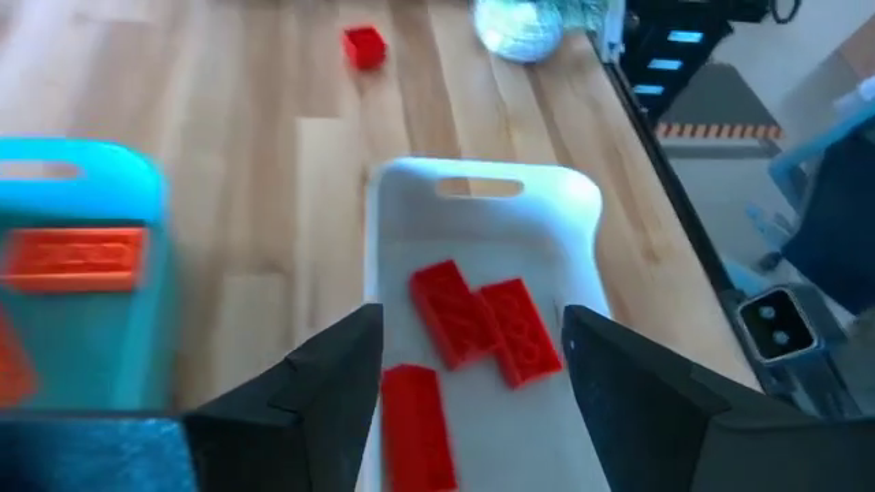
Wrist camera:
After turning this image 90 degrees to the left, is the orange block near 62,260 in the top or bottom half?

bottom

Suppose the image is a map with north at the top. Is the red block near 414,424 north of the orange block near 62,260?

no

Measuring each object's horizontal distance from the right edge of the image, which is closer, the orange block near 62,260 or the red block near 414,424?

the red block

